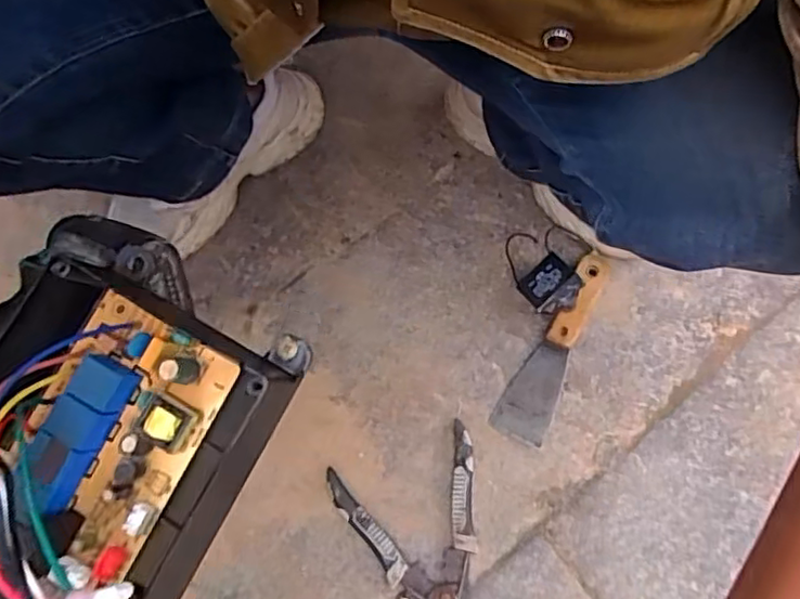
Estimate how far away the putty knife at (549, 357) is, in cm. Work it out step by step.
Edge pixels: (592, 253), (512, 438)
True size parallel to the image plane ≈ 18.0 cm
Apparent size = √((592 - 512)² + (438 - 253)²) = 202 px
Focal length ≈ 660 px
Distance from the camera = focal length · true size / apparent size = 660 · 18.0 / 202 = 58.8 cm
